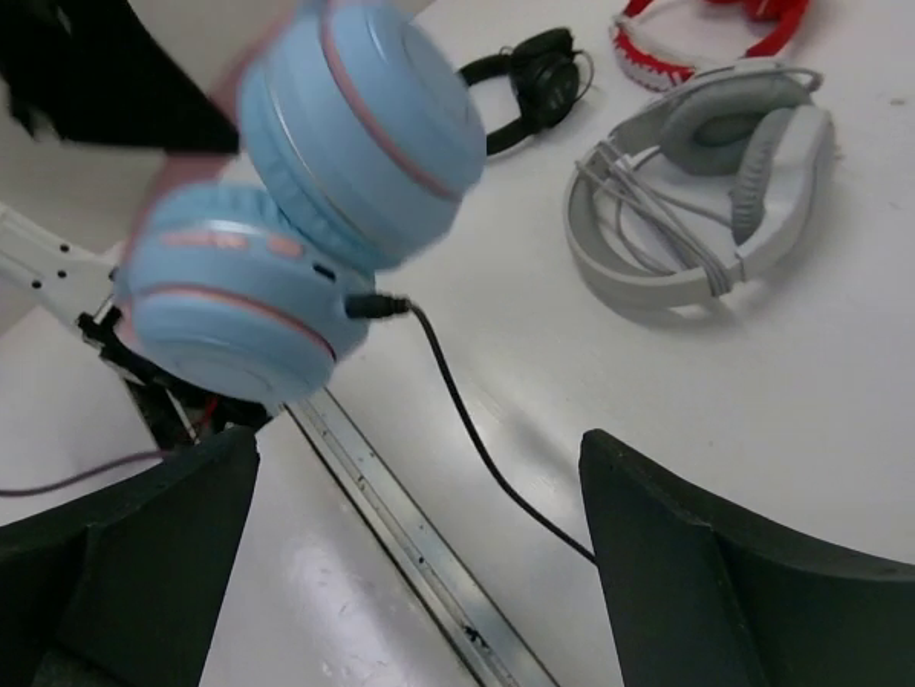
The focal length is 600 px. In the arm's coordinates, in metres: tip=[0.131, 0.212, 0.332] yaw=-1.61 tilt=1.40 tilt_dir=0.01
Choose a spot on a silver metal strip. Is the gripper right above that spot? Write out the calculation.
Silver metal strip: at (519, 684)
Going straight down, the gripper lands at: (580, 612)
Offset right in the picture ≈ -0.047 m
Offset up in the picture ≈ -0.044 m
Picture right, in the arm's axes = (cos(yaw), sin(yaw)) = (cos(-1.61), sin(-1.61)) = (-0.039, -0.999)
Picture up, in the arm's axes = (-sin(yaw), cos(yaw)) = (0.999, -0.039)
Move = offset right × picture right + offset up × picture up = -0.047 × (-0.039, -0.999) + (-0.044) × (0.999, -0.039) = (-0.042, 0.049) m
Goal = tip + move = (0.131, 0.212) + (-0.042, 0.049) = (0.089, 0.261) m
Length of the move = √((-0.042)² + 0.049²) = 0.065 m
Lined up (within 0.02 m)? 0.065 ≥ 0.02, so no
